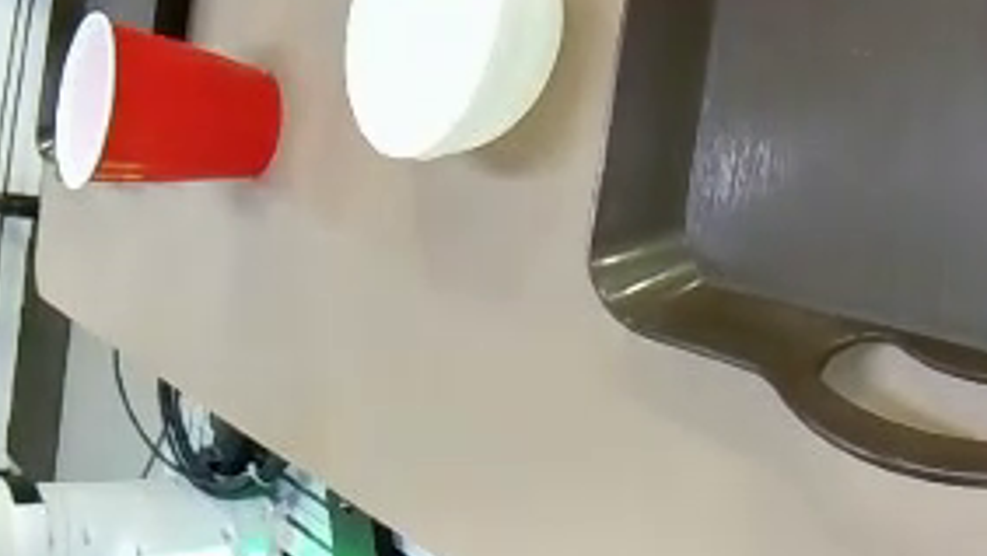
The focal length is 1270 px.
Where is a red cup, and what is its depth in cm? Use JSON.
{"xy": [155, 106], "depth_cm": 65.0}
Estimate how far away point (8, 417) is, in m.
4.413
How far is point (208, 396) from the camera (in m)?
0.780
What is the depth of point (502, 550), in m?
0.508
